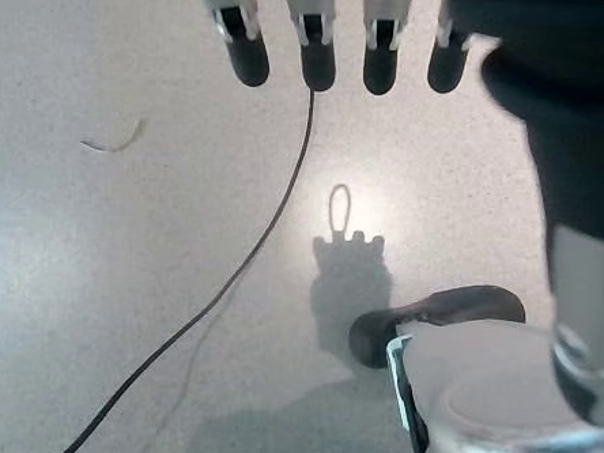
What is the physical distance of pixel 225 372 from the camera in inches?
19.06

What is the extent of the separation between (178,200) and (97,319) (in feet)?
0.521

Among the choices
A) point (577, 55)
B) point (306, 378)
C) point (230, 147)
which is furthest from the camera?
point (230, 147)

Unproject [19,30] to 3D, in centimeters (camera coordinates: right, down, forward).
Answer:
(-35.1, -24.7, 59.5)

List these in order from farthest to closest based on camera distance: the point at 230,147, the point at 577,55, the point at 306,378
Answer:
1. the point at 230,147
2. the point at 306,378
3. the point at 577,55

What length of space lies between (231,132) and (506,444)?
0.455 m

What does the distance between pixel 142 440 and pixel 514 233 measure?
1.548ft

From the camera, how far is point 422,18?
52.8cm

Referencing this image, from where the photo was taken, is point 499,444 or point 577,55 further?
point 499,444

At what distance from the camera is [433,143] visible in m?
0.499

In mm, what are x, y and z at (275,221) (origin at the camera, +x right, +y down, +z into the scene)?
(-30, -6, 505)

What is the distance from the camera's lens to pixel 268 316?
48.8cm

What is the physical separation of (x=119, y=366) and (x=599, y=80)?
532mm

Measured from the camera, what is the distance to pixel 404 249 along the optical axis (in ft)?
1.575

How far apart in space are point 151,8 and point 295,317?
429 millimetres

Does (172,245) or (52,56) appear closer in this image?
(172,245)

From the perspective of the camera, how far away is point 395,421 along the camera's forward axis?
0.452 metres

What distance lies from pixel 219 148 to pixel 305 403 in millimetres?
310

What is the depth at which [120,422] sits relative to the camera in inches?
19.34

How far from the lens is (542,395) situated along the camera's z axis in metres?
0.173

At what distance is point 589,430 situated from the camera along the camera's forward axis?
143 millimetres

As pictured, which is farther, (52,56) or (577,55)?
(52,56)

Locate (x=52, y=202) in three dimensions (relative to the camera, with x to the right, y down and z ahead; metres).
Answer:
(-0.287, -0.028, 0.545)
